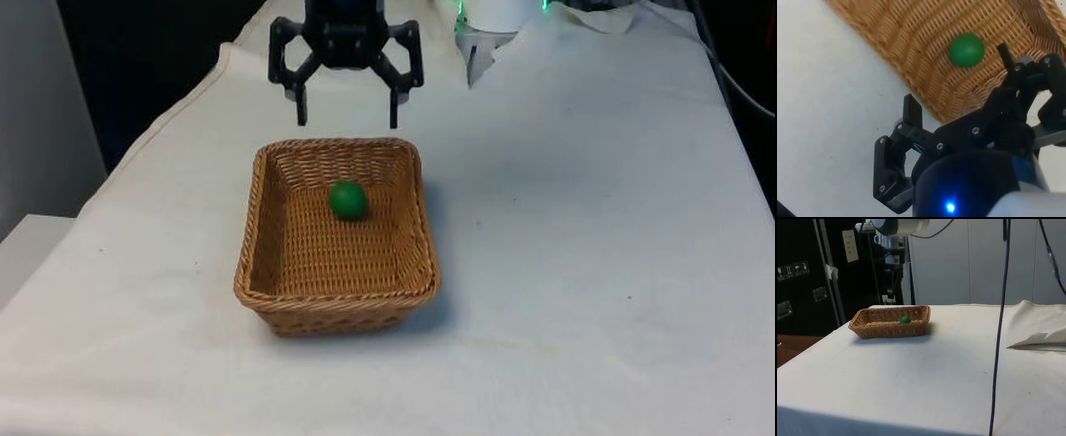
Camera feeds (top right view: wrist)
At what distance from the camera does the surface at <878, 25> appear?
It's roughly 32.9 cm from the lens.
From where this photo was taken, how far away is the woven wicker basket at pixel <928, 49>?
Approximately 37.3 cm.
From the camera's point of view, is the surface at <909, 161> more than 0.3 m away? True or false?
true
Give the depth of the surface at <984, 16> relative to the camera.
Looks like 34.6 cm.
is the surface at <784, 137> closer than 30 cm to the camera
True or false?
false
